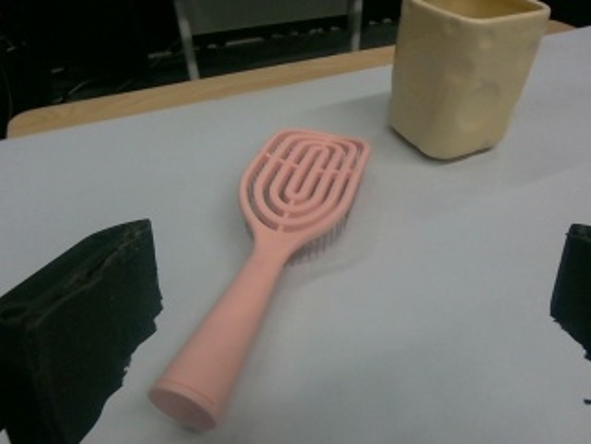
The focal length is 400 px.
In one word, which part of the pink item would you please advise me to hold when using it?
Handle
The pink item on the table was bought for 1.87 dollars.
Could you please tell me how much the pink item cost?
1.87 dollars
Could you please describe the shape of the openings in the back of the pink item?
They are curved slots arranged as nested, elongated ovals.
distance from camera to the hairbrush near x=283, y=243 in mm? A rough figure will do. Use a full sentence.
The estimated depth of the hairbrush near x=283, y=243 from the camera is 229 millimeters.
What's the distance between the cup near x=464, y=71 and the hairbrush near x=283, y=243 in mm? A rough figure will do. Use a full sentence.
The hairbrush near x=283, y=243 lies at a distance from the cup near x=464, y=71 of about 171 millimeters.
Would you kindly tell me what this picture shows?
A pink hairbrush lies bristles down on a white tabletop, with a cream-coloured cup behind it and dark gripper fingers at the sides.
